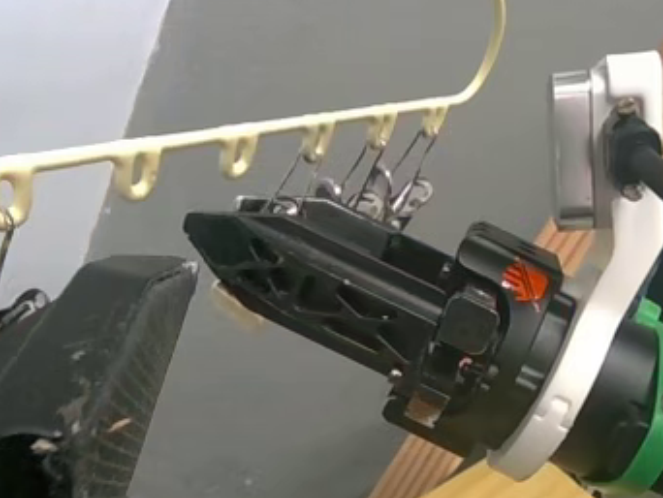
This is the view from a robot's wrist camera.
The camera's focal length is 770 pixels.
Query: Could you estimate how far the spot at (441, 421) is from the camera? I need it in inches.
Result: 7.3 in
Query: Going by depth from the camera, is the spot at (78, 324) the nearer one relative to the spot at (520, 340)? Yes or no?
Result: yes
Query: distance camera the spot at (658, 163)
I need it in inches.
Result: 6.1 in
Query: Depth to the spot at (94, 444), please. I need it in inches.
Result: 2.5 in
